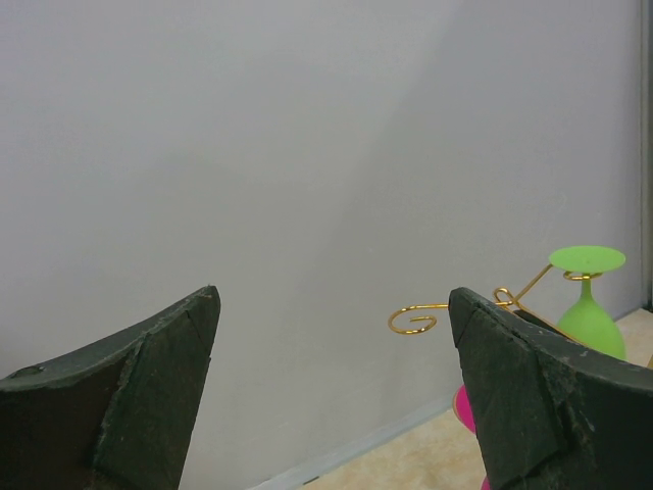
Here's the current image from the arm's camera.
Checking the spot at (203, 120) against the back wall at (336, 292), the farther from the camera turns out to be the back wall at (336, 292).
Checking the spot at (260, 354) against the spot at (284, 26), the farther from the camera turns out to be the spot at (260, 354).
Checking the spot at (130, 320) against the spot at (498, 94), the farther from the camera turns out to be the spot at (498, 94).
